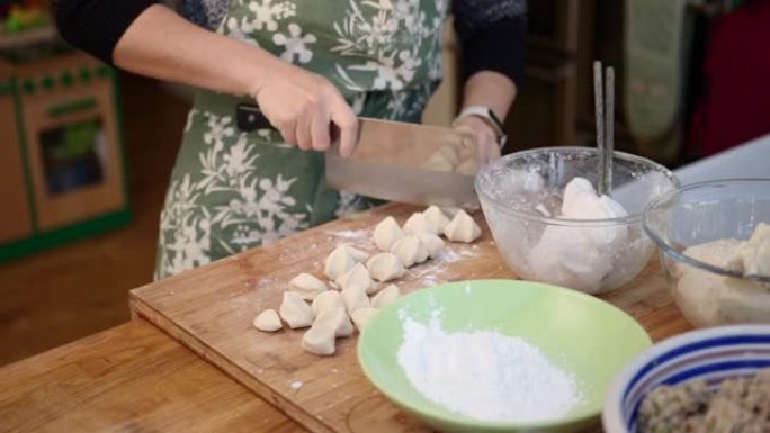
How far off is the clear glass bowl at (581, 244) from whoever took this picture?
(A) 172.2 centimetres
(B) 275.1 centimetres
(A) 172.2 centimetres
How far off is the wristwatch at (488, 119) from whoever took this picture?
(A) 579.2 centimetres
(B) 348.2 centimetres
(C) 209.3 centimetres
(C) 209.3 centimetres
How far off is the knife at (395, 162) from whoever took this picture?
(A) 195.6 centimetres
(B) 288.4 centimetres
(A) 195.6 centimetres
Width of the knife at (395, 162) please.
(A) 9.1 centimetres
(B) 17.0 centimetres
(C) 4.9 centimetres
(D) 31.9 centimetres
(A) 9.1 centimetres
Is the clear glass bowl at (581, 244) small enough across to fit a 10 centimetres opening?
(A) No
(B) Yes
(A) No
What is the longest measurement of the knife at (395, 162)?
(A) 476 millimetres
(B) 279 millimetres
(B) 279 millimetres
